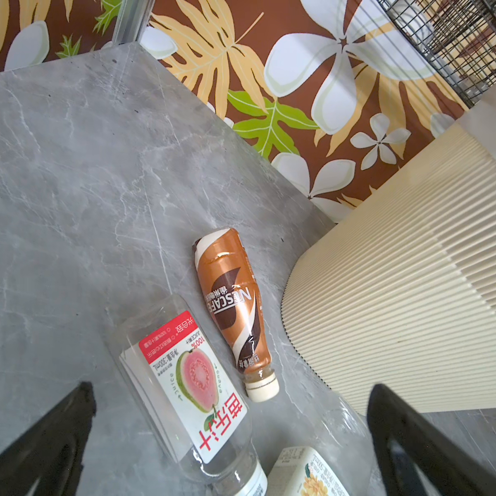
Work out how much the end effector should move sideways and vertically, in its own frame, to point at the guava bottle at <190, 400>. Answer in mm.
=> Left 28 mm and down 99 mm.
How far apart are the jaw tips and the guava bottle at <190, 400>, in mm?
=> 125 mm.
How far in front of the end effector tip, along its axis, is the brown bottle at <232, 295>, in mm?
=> 160 mm.
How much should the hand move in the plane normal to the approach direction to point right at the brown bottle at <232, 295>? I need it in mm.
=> Right 3 mm and down 77 mm.
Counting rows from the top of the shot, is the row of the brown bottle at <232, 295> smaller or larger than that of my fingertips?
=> Smaller.
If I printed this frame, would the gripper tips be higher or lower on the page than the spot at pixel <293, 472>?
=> Higher.
